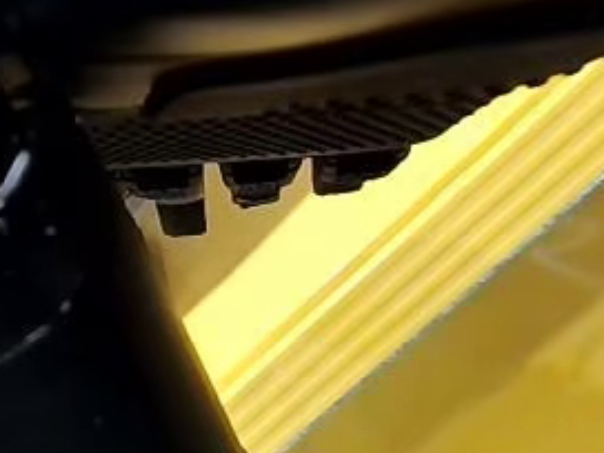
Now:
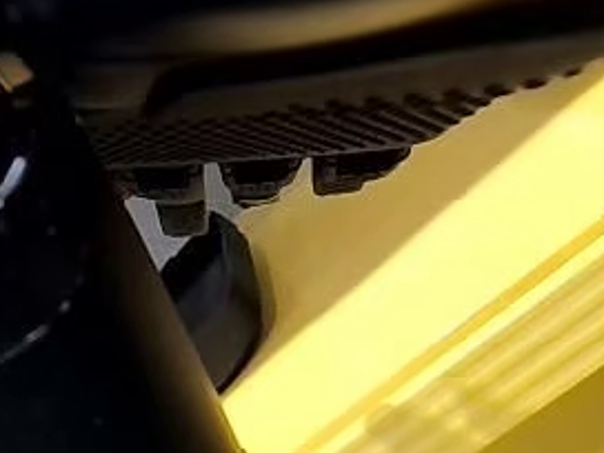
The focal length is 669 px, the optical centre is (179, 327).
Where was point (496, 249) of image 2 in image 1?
[349, 230]
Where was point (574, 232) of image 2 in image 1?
[405, 213]
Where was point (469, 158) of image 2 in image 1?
hidden
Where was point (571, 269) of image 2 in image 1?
[403, 245]
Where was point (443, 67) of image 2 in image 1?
on the gripper
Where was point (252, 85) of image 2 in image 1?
on the gripper
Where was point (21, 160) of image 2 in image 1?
on the gripper
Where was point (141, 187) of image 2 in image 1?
on the gripper
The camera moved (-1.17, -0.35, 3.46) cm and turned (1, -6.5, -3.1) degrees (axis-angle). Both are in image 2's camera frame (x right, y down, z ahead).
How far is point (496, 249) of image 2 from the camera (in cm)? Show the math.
In image 1: (349, 230)
Lens distortion: small
Corrected for the turn = (349, 230) rotated by (-1, 6.5, 3.1) degrees = (437, 250)
Disparity in x = 437 − 496 = -59 px
Pixels from centre = 437 − 179 = 258 px
Depth = (focal length × move right − pixels from centre × move ahead) ÷ disparity = (669 × (-1.17) − 258 × 3.46) ÷ (-59) = (-782.73 − 892.68) ÷ (-59) = -1675.41 ÷ (-59) = 28.4 cm
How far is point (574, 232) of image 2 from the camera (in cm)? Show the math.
In image 1: (405, 213)
Lens distortion: small
Corrected for the turn = (405, 213) rotated by (-1, 6.5, 3.1) degrees = (498, 235)
Disparity in x = 498 − 574 = -76 px
Pixels from centre = 498 − 179 = 319 px
Depth = (focal length × move right − pixels from centre × move ahead) ÷ disparity = (669 × (-1.17) − 319 × 3.46) ÷ (-76) = (-782.73 − 1103.74) ÷ (-76) = -1886.47 ÷ (-76) = 24.8 cm
